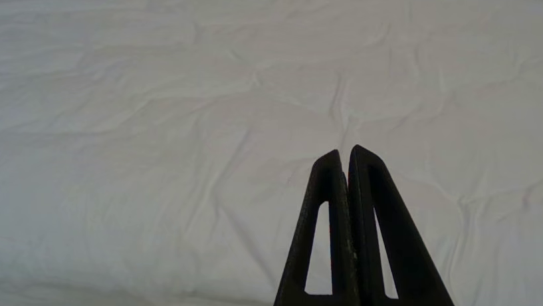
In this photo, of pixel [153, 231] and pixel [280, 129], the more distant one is pixel [280, 129].
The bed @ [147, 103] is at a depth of 0.626 meters.
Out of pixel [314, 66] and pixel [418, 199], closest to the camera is pixel [418, 199].
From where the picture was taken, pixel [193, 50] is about 0.769 meters away.
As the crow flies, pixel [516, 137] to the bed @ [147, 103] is 0.513 meters.
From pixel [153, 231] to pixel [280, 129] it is 0.216 meters.
